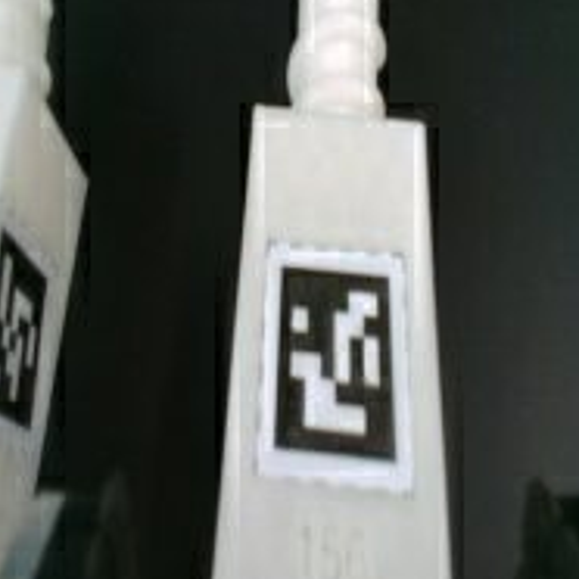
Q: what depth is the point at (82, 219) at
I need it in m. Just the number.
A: 0.135
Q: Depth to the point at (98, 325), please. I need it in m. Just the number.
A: 0.125
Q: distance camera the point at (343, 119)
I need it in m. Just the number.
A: 0.101
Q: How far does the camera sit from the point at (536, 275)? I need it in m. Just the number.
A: 0.131
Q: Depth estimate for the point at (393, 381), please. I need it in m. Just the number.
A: 0.083
